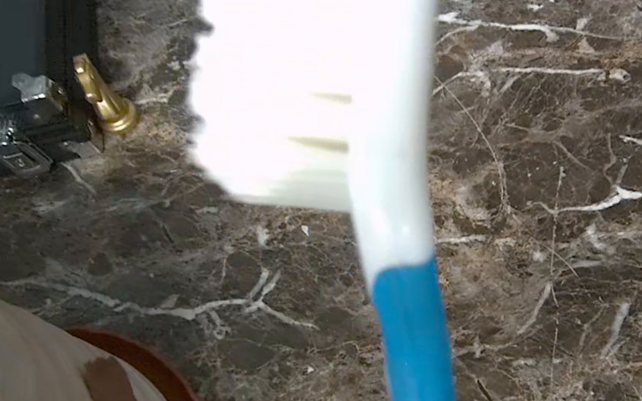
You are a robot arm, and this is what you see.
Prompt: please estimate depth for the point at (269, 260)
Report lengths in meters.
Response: 0.37 m from the camera.

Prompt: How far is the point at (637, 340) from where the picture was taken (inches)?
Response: 12 in or so.

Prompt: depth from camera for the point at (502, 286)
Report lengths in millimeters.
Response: The point at (502, 286) sits about 330 mm away.

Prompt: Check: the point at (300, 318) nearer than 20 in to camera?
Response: yes

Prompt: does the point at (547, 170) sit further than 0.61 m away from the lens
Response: no

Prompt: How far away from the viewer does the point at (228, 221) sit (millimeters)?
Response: Somewhere near 392 mm.

